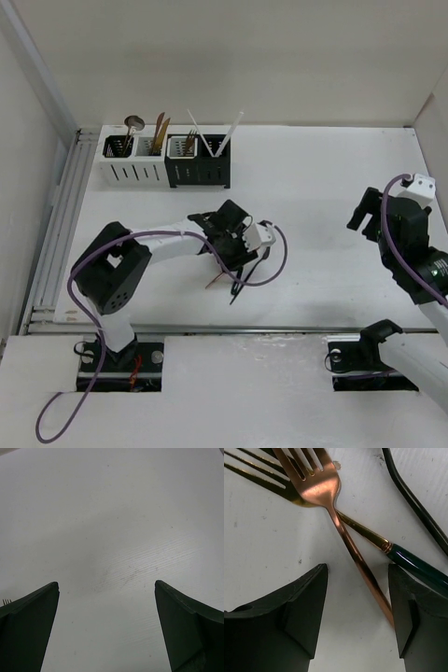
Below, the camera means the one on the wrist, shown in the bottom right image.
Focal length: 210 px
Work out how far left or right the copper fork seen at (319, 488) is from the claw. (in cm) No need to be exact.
Left by 2 centimetres
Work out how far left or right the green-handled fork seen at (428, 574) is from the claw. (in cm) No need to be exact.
Right by 5 centimetres
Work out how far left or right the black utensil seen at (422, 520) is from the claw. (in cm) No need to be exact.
Right by 4 centimetres
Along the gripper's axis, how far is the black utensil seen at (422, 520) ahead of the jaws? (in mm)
15 millimetres
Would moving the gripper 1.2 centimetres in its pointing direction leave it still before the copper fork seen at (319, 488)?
Yep
